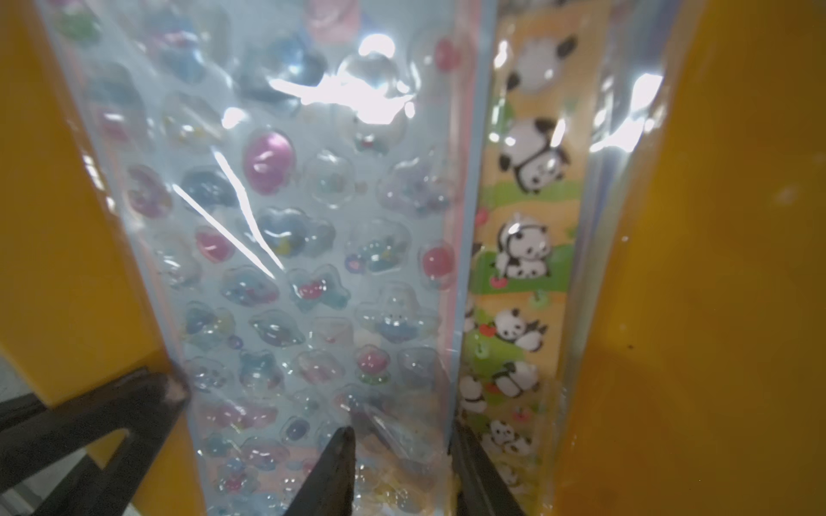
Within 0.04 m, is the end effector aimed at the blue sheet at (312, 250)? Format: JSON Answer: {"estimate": false}
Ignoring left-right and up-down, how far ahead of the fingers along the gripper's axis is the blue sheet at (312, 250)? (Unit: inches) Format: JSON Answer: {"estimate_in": 0.4}
